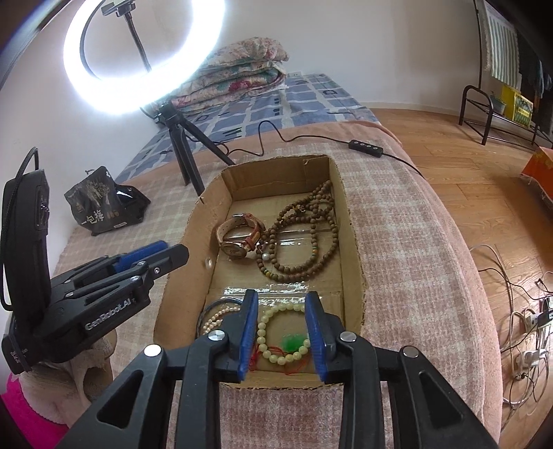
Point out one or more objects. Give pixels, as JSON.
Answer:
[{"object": "cream bead bracelet", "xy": [282, 333]}]

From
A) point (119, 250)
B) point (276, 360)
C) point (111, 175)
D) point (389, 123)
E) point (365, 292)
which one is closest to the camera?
point (365, 292)

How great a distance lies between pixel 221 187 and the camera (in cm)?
30.1

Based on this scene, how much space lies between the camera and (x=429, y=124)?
1.05 meters

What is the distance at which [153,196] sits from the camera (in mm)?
434

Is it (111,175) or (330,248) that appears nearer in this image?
(330,248)

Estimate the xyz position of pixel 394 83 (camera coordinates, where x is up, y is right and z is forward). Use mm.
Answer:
(1186, 881, 1096)

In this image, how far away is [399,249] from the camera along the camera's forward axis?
0.22 m

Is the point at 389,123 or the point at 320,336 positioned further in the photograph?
the point at 389,123

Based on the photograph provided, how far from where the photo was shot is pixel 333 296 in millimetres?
204

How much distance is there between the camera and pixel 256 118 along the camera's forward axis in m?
0.64

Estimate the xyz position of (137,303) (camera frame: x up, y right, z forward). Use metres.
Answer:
(-0.036, -0.081, 0.099)

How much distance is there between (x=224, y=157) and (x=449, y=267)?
1.384ft

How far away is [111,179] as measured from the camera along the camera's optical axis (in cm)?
30.4

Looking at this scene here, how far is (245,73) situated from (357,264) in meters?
1.07

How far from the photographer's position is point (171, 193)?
1.366ft

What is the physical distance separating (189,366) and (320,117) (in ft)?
2.09

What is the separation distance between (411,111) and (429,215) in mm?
1633
